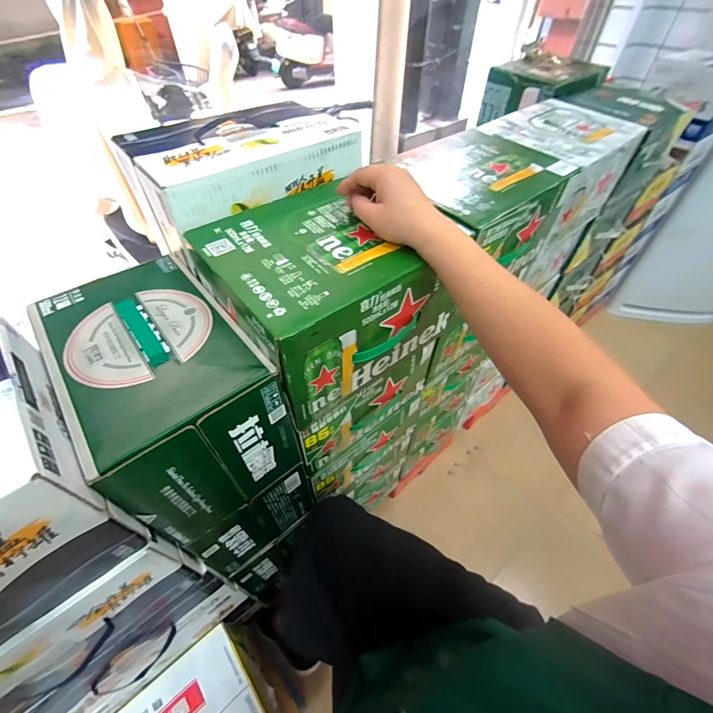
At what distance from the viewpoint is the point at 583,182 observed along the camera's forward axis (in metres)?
0.599

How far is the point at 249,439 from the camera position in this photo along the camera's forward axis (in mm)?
379

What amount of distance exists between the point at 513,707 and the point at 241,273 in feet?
1.285

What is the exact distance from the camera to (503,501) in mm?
1254

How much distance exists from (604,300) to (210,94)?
7.123 ft

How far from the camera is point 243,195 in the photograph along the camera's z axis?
425mm

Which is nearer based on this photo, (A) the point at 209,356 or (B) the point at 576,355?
(B) the point at 576,355

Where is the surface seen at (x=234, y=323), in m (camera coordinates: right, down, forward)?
(-0.134, -0.037, 0.389)

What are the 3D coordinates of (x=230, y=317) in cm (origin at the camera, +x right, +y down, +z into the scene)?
(-14.1, -4.3, 39.5)

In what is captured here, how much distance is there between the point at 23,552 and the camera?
249mm

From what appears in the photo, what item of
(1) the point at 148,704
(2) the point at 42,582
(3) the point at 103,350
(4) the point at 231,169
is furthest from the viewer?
(1) the point at 148,704

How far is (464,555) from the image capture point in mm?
1194

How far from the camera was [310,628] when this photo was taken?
552mm

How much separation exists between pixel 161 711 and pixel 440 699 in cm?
62.1

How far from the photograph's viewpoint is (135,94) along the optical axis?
123.6 cm

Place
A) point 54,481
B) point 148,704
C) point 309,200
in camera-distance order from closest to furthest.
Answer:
point 54,481, point 309,200, point 148,704

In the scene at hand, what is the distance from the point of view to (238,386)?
333 mm

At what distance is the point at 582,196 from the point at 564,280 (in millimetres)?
445

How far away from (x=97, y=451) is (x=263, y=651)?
2.786ft

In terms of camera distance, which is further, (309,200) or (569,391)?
(309,200)

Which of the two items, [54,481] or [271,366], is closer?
[54,481]

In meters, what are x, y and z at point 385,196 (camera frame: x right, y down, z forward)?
(0.030, -0.166, 0.366)

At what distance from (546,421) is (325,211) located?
1.108 feet
